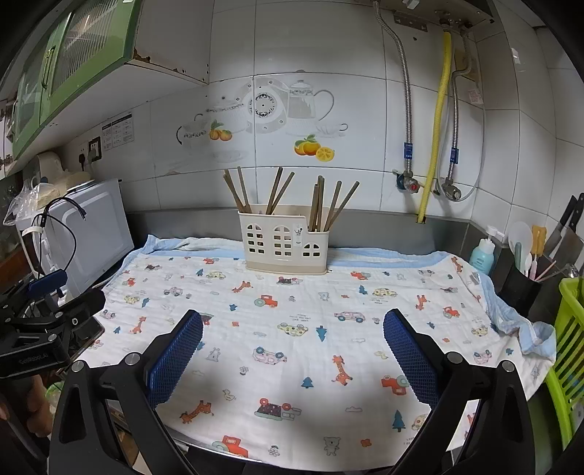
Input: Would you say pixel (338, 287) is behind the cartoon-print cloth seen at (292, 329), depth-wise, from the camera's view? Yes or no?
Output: yes
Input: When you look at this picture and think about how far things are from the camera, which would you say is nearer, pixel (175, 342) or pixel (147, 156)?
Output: It looks like pixel (175, 342) is nearer.
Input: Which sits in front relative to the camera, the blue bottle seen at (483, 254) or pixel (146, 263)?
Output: The blue bottle seen at (483, 254), by the look of it.
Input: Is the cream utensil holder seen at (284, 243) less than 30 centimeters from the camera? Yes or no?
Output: no
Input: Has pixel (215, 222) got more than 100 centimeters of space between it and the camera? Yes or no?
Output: no
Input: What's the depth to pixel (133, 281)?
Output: About 47.1 centimeters.
